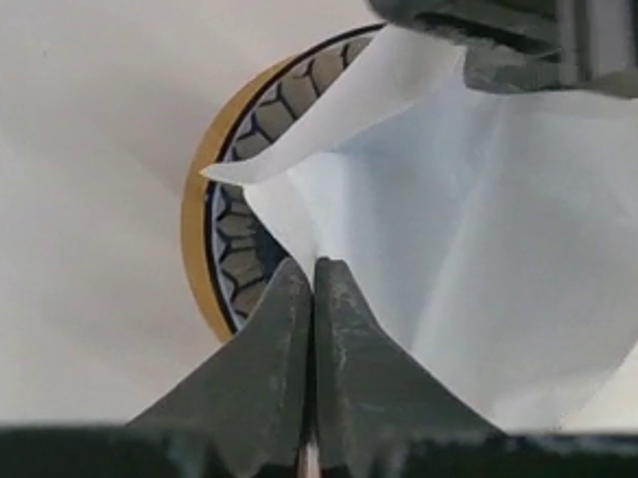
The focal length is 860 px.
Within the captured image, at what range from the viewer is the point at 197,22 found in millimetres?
406

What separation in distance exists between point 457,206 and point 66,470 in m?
0.145

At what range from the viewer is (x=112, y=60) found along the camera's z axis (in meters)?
0.403

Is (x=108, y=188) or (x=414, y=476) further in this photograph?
(x=108, y=188)

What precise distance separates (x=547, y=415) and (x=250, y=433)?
4.26 inches

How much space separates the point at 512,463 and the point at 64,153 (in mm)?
393

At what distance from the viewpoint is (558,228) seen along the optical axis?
17.2 centimetres

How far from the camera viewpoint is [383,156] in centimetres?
16.9

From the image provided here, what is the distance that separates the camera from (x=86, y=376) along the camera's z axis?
0.407 m

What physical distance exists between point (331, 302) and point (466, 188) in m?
0.062

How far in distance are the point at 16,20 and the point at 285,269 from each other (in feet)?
1.028

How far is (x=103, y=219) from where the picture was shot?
40.5 cm

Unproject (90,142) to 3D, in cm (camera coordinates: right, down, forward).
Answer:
(-10.8, -4.6, 40.4)

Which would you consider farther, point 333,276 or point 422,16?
point 333,276

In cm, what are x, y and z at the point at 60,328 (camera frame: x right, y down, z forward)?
(-12.2, 4.2, 40.5)

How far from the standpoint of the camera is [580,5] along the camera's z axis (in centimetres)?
6.9

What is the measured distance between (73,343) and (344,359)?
1.083 feet

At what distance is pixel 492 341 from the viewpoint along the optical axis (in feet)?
0.567

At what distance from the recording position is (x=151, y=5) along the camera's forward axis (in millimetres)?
404

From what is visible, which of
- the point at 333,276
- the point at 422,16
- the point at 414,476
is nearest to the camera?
the point at 414,476

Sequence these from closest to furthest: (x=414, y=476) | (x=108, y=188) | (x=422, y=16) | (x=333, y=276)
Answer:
(x=414, y=476) < (x=422, y=16) < (x=333, y=276) < (x=108, y=188)

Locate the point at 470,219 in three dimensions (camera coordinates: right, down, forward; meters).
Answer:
(0.031, -0.004, 0.174)
